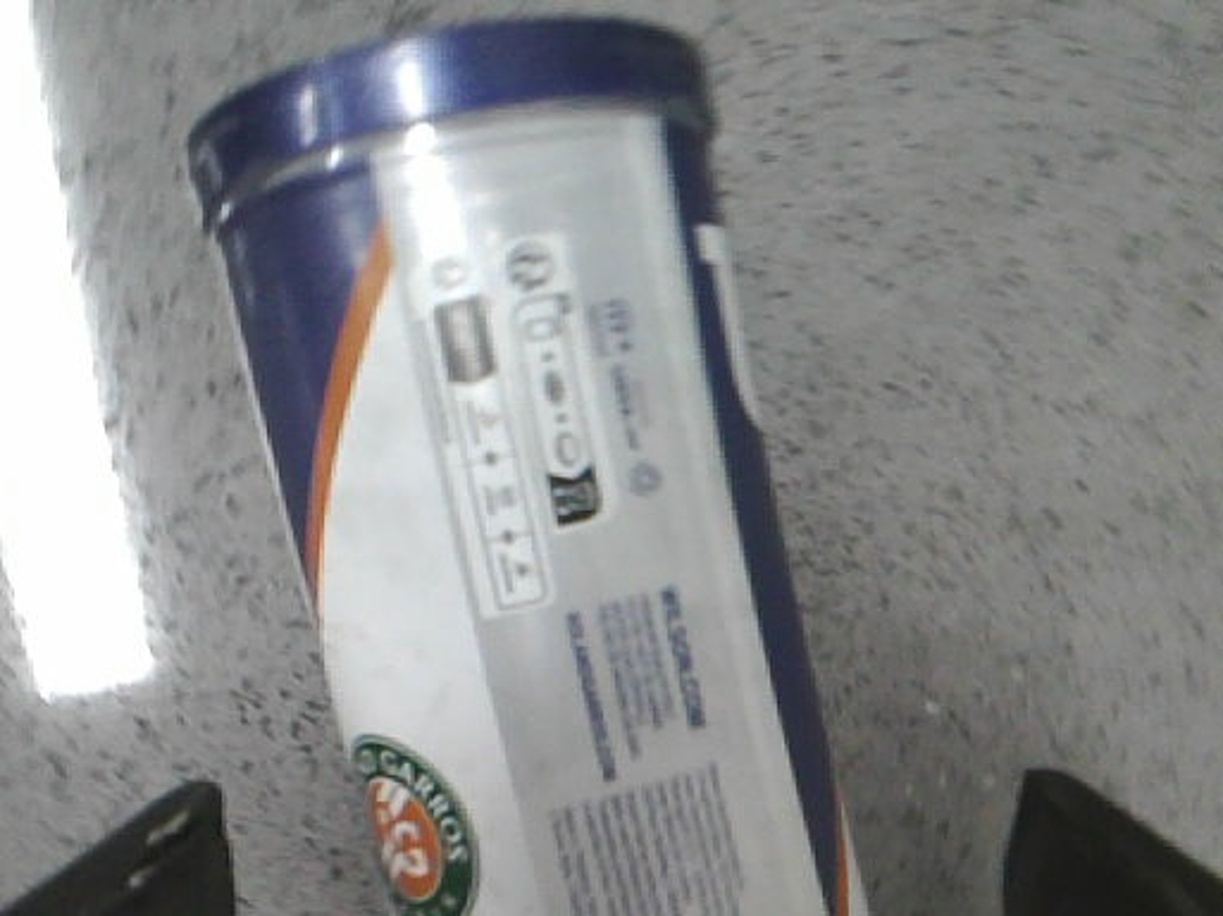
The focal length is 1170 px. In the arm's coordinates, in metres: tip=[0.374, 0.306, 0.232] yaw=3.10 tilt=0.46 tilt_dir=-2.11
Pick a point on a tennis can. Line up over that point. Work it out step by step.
Tennis can: pixel (463, 215)
Going straight down, the gripper lands at: (652, 867)
Gap right in the picture ≈ -0.019 m
Gap up in the picture ≈ 0.060 m
Picture right, in the arm's axes = (cos(yaw), sin(yaw)) = (cos(3.10), sin(3.10)) = (-0.999, 0.042)
Picture up, in the arm's axes = (-sin(yaw), cos(yaw)) = (-0.042, -0.999)
Move = gap right × picture right + gap up × picture up = -0.019 × (-0.999, 0.042) + 0.060 × (-0.042, -0.999) = (0.016, -0.061) m
Target = tip + move = (0.374, 0.306) + (0.016, -0.061) = (0.390, 0.245) m
Distance to move = √(0.016² + (-0.061)²) = 0.063 m
Lined up before moving (within 0.02 m)? 0.063 ≥ 0.02, so no
